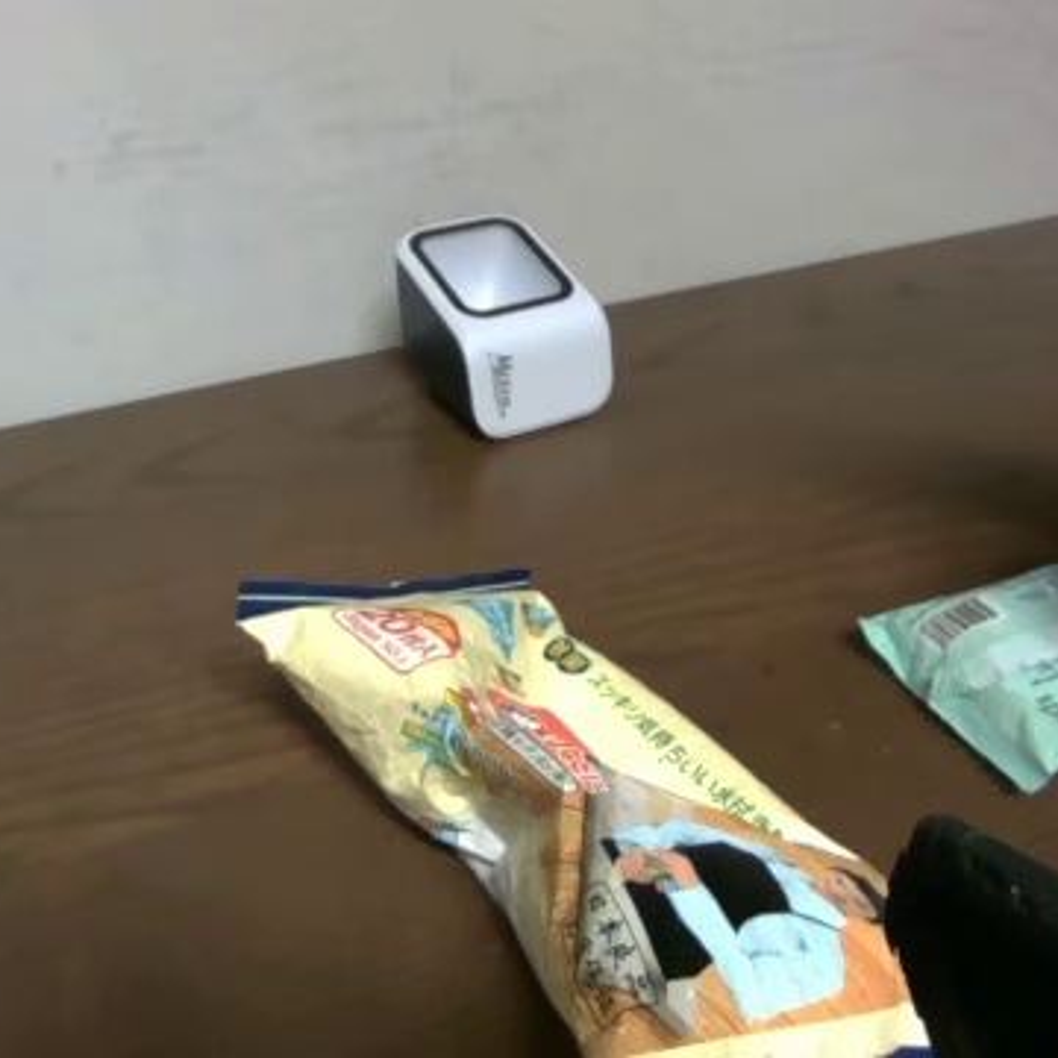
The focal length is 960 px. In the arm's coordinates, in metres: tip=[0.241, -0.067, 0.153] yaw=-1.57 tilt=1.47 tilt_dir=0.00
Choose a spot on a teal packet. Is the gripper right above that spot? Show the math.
Teal packet: at (1053, 703)
Where the gripper would land: below the picture
Offset right in the picture ≈ 0.198 m
Offset up in the picture ≈ 0.172 m
Picture right, in the arm's axes = (cos(yaw), sin(yaw)) = (cos(-1.57), sin(-1.57)) = (0.001, -1.000)
Picture up, in the arm's axes = (-sin(yaw), cos(yaw)) = (1.000, 0.001)
Move = offset right * picture right + offset up * picture up = 0.198 * (0.001, -1.000) + 0.172 * (1.000, 0.001) = (0.172, -0.198) m
Goal = tip + move = (0.241, -0.067) + (0.172, -0.198) = (0.413, -0.265) m
Distance to move = sqrt(0.172^2 + (-0.198)^2) = 0.262 m
Lined up (within 0.02 m)? 0.262 >= 0.02, so no
